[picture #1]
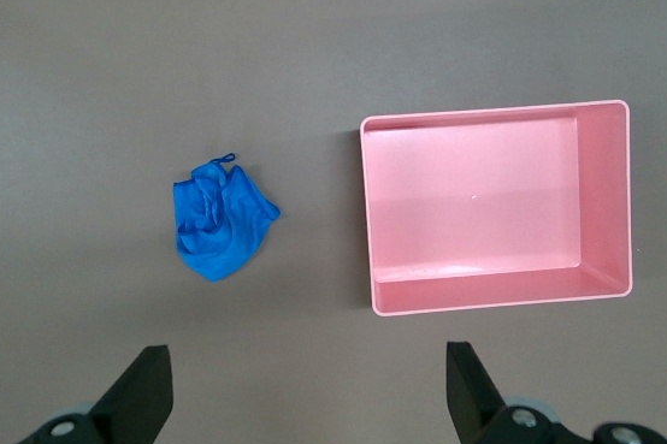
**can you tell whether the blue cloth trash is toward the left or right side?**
left

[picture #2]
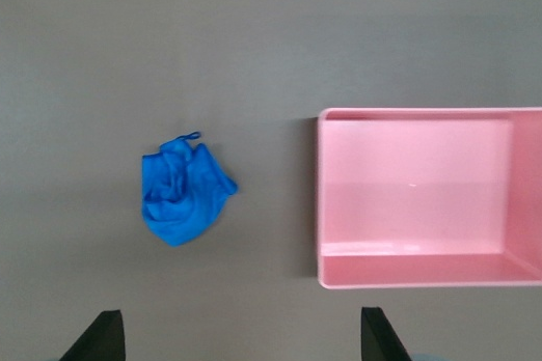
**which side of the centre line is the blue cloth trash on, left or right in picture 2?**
left

